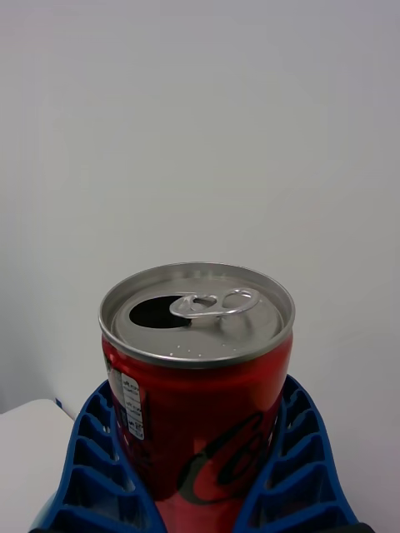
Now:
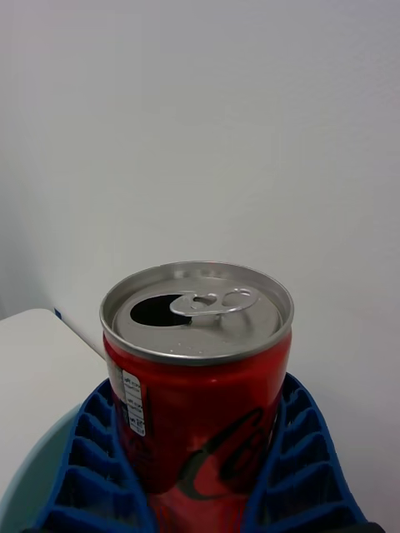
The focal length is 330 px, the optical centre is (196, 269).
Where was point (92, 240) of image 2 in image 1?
[92, 333]
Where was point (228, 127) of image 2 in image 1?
[190, 248]
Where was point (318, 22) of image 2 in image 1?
[237, 189]
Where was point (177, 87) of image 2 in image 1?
[154, 221]
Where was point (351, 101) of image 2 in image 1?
[263, 234]
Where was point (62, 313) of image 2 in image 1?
[63, 402]
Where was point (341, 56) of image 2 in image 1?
[253, 208]
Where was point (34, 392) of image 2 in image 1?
[34, 482]
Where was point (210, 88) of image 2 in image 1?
[176, 223]
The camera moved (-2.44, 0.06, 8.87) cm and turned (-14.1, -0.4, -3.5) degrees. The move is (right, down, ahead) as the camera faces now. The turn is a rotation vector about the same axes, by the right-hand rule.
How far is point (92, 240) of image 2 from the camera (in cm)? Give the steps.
Same point in image 1: (92, 333)
Lens distortion: small
With the camera's turn undone = (92, 333) rotated by (14.1, 0.4, 3.5) degrees = (95, 245)
Disparity in y = 245 − 240 = 5 px, too small to triangulate
Estimated depth ≈ 45.6 cm
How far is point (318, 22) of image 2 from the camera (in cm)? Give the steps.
Same point in image 1: (237, 189)
Lens distortion: too large to triangulate
Estimated depth ≈ 18.9 cm
